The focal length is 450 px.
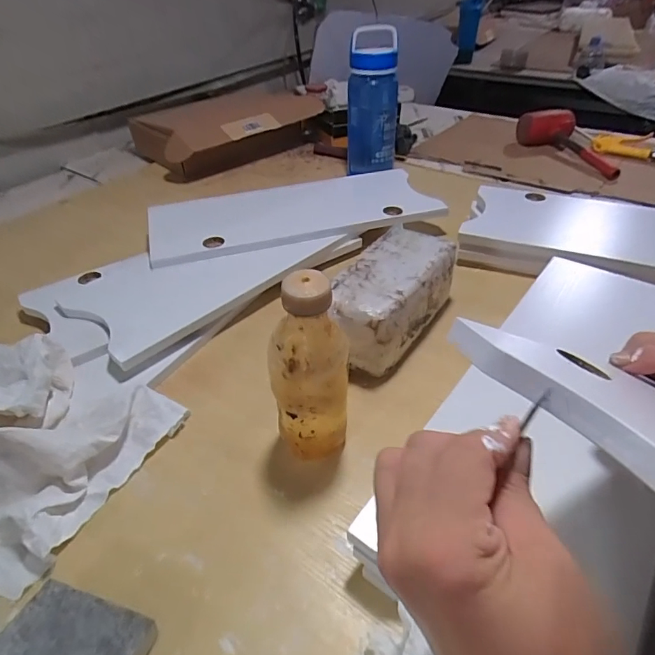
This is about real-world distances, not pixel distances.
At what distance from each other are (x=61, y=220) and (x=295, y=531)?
2.592 feet

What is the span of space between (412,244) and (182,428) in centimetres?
37.0

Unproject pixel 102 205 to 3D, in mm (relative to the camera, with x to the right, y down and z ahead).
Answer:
(-470, -254, 938)

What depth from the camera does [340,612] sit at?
35.7 cm

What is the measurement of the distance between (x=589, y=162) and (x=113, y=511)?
4.071ft

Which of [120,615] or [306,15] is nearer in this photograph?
[120,615]

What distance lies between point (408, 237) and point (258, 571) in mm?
442

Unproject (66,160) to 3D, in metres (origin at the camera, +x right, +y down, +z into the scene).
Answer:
(-0.671, -0.430, 1.158)

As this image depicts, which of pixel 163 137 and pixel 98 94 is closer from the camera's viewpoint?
pixel 163 137

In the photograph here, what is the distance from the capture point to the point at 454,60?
79.71 inches

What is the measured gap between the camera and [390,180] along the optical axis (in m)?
0.941

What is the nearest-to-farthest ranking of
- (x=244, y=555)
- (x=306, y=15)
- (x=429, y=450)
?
(x=429, y=450) < (x=244, y=555) < (x=306, y=15)

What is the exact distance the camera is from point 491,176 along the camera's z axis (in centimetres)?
108.5

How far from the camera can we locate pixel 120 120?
3.784 ft

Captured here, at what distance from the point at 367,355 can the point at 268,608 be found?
27.6 cm

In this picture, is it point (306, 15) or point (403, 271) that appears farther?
point (306, 15)

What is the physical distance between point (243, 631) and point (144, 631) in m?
0.073

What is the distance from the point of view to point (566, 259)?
629 millimetres

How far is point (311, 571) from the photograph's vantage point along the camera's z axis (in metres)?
0.380

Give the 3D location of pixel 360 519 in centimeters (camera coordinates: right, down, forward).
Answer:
(2.6, 15.2, 35.5)

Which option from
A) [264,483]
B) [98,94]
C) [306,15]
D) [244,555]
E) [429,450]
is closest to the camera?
[429,450]

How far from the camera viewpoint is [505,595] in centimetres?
15.3

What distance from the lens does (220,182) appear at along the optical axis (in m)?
1.033
